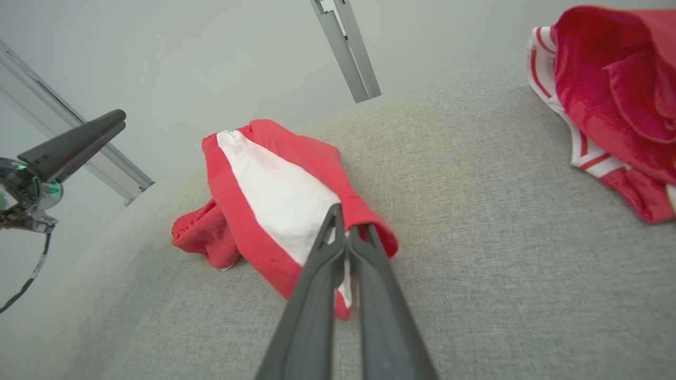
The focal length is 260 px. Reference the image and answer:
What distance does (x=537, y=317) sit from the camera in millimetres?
121

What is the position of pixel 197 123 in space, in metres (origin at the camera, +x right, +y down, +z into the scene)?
(-0.472, -0.224, 0.879)

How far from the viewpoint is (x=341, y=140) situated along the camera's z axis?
31.5 cm

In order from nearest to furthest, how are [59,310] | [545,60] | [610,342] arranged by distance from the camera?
[610,342] → [545,60] → [59,310]

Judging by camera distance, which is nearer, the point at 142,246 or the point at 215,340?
the point at 215,340

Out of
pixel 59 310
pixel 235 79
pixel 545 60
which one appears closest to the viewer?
pixel 545 60

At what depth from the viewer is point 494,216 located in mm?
162

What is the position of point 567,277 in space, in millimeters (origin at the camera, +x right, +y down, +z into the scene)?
(114, 44, 125)

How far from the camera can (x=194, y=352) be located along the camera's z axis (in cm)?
19.5

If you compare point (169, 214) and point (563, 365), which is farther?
point (169, 214)

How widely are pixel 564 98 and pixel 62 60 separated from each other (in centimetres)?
126.5

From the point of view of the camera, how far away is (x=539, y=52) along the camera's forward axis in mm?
208

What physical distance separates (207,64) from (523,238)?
2.747 ft

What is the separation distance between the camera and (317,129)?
387 millimetres

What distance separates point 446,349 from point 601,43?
207mm

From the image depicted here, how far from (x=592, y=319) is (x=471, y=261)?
0.056 metres

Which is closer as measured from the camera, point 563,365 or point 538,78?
point 563,365

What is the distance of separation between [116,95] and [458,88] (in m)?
1.063

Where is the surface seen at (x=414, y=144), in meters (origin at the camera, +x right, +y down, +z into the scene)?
(0.073, -0.042, 0.245)

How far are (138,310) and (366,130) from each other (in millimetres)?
312

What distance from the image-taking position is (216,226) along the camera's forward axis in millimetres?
216

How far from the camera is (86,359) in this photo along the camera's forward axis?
0.252m

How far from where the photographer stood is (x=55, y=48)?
767 millimetres
